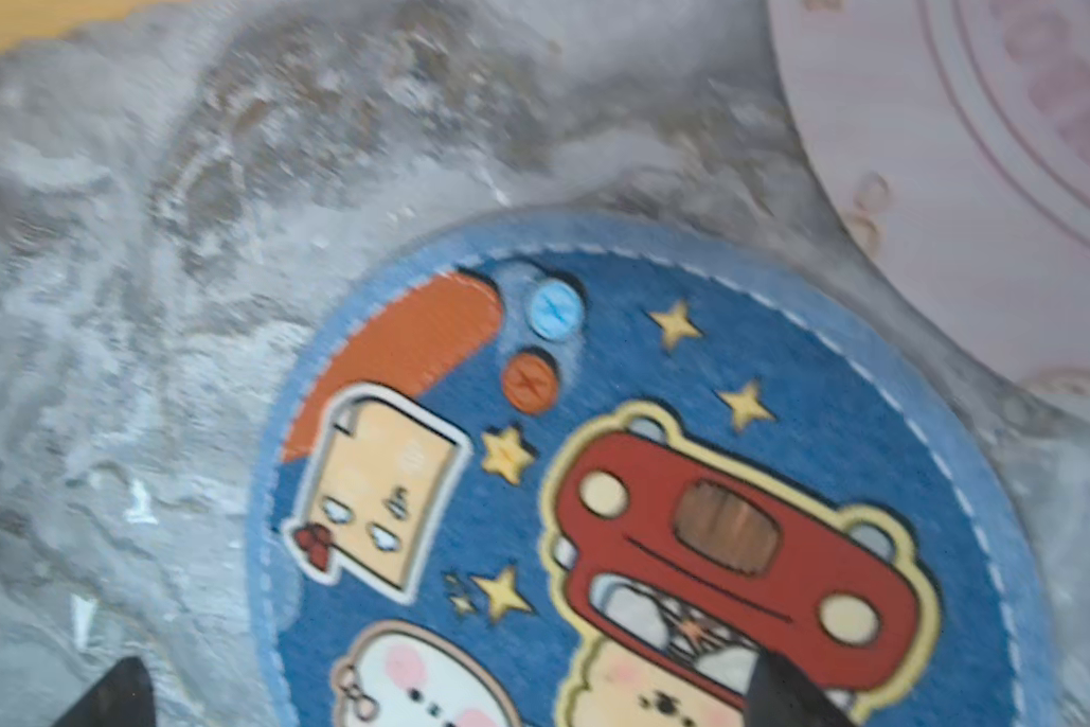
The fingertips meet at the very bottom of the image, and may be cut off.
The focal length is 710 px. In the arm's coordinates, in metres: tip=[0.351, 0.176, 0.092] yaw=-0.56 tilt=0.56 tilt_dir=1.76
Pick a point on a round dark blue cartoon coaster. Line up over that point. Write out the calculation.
Round dark blue cartoon coaster: pixel (606, 466)
Going straight down, the gripper lands at: (596, 504)
Offset right in the image ≈ 0.002 m
Offset up in the image ≈ 0.008 m
Image right, in the arm's axes = (cos(yaw), sin(yaw)) = (cos(-0.56), sin(-0.56)) = (0.847, -0.531)
Image up, in the arm's axes = (-sin(yaw), cos(yaw)) = (0.531, 0.847)
Move = offset right · image right + offset up · image up = 0.002 · (0.847, -0.531) + 0.008 · (0.531, 0.847) = (0.006, 0.006) m
Target = tip + move = (0.351, 0.176) + (0.006, 0.006) = (0.357, 0.182) m
Distance to move = √(0.006² + 0.006²) = 0.008 m
Lined up to begin with (within 0.02 m)? 0.008 < 0.02, so yes
